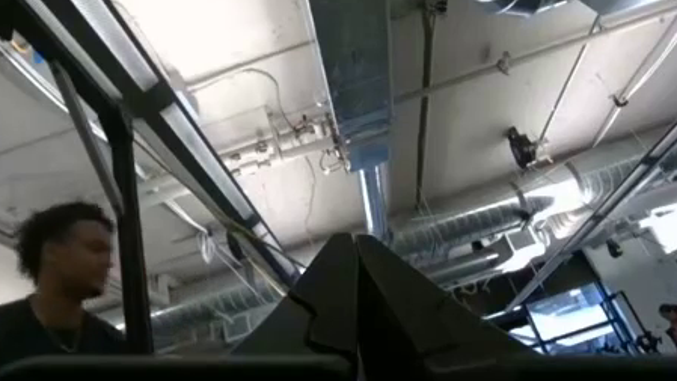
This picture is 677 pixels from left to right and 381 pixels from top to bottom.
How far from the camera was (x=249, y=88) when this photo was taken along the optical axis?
2.777 m

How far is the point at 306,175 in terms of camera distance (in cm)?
368.7

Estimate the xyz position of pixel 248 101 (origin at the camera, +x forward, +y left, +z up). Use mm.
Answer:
(2864, 538, 526)

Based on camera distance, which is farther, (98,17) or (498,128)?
(498,128)

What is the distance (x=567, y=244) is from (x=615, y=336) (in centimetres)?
128.0

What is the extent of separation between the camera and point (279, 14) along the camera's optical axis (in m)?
2.425

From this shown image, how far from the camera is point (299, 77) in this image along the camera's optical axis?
9.256ft

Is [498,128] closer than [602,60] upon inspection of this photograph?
No

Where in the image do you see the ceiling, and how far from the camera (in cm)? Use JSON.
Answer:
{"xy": [273, 208], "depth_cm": 394.9}

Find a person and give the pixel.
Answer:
[59,301]

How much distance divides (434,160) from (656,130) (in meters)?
2.076

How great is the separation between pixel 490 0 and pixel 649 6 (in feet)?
5.508

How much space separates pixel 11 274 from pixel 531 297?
523.3 cm

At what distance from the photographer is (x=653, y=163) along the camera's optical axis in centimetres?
425.8

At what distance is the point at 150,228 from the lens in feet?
12.431

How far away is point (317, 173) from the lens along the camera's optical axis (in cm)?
370.9

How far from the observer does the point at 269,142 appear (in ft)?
10.404

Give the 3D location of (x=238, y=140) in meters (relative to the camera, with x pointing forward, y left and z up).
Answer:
(3.133, 0.645, 0.322)

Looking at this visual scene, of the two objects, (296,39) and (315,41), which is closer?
(315,41)
